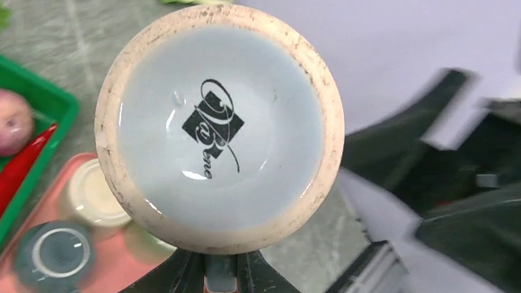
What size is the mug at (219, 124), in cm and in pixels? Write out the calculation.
Physical size ≈ 6.4 cm
Opposite edges: (219, 4), (219, 253)
Size in the image = 253 − 4 = 249 px
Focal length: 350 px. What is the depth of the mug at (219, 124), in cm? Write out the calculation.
Depth = focal length × physical size ÷ size in the image = 350 × 6.4 ÷ 249 = 9.0 cm
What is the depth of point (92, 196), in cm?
38.9
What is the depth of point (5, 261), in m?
0.395
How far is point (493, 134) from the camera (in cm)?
23.8
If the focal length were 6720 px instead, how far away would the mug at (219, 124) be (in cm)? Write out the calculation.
Depth = focal length × physical size ÷ size in the image = 6720 × 6.4 ÷ 249 = 172.7 cm
